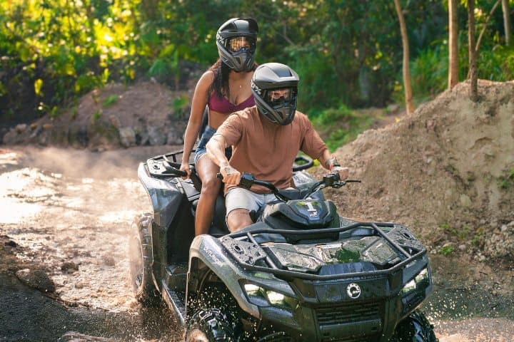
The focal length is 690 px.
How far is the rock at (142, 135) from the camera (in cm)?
1375.8
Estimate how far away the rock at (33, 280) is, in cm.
590.2
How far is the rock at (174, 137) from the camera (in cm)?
1368.0
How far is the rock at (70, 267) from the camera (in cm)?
654.3
